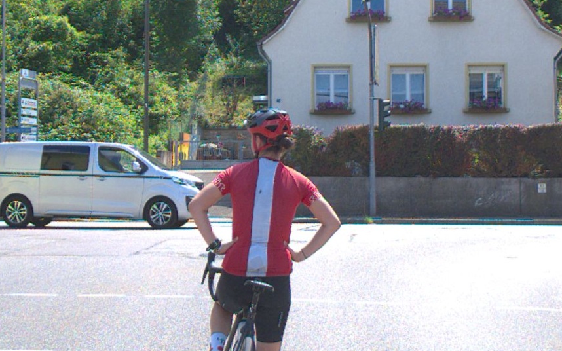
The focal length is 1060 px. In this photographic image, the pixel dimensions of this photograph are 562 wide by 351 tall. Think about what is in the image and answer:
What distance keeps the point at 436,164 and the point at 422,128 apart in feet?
3.51

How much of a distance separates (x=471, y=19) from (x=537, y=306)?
2567cm

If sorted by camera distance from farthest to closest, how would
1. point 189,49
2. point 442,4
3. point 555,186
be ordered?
1. point 189,49
2. point 442,4
3. point 555,186

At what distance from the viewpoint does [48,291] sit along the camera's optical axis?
1175cm

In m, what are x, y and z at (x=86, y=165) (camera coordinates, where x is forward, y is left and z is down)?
(23.46, 4.34, -0.22)

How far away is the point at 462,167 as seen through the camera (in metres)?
30.2

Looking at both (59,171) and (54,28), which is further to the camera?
(54,28)

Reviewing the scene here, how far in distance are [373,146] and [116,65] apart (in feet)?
75.1

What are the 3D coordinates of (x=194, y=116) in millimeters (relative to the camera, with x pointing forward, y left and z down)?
(50267, 4110, -2698)

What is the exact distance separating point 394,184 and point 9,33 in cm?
1639

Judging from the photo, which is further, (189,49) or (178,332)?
(189,49)

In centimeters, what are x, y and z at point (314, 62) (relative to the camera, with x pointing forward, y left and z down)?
(3576, -112, -364)

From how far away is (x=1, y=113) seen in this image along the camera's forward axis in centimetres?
3417

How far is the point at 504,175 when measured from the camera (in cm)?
3025

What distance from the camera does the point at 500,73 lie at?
35.8 meters

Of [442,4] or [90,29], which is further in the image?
[90,29]

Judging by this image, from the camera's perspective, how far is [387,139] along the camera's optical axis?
3027 cm

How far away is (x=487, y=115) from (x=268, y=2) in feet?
88.7

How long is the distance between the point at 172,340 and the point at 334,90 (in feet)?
91.1

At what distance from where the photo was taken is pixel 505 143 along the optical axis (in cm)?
3009

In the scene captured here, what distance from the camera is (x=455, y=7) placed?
40607 mm

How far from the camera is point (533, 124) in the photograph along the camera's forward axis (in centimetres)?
3008

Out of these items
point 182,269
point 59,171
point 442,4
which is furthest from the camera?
point 442,4
